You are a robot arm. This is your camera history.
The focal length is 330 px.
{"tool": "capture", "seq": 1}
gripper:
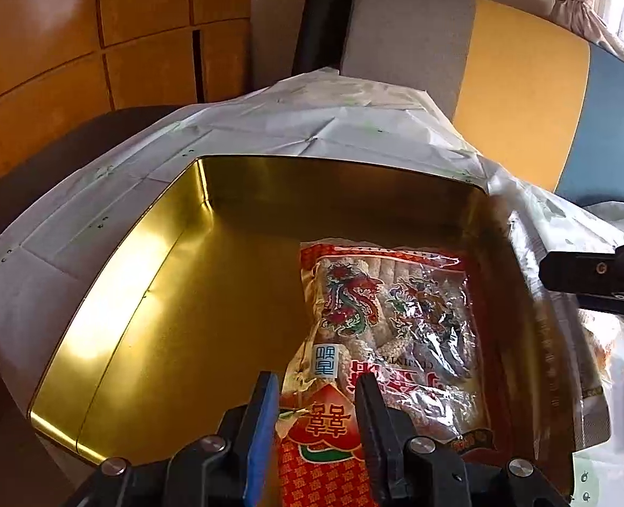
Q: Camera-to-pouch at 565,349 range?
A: About 13.5 cm
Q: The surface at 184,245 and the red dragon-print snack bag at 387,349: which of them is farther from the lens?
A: The surface at 184,245
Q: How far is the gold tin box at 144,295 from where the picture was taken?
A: About 23.7 cm
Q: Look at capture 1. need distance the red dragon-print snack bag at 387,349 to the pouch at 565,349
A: About 10.6 cm
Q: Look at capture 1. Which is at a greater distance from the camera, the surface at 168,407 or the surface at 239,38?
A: The surface at 239,38
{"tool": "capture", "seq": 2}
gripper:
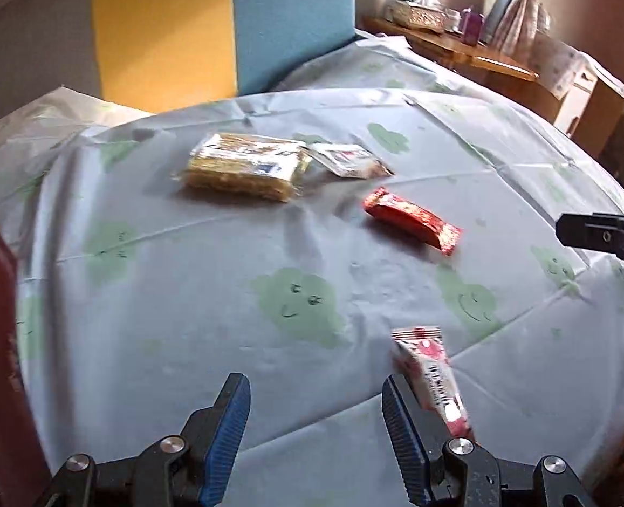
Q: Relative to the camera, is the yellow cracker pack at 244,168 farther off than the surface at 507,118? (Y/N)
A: N
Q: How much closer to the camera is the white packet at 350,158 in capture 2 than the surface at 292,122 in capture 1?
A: 20.4 cm
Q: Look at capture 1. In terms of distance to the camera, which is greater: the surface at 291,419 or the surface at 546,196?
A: The surface at 546,196
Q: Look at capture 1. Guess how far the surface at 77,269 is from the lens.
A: About 26.1 cm
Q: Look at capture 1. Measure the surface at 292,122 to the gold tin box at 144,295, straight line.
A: About 36.9 cm
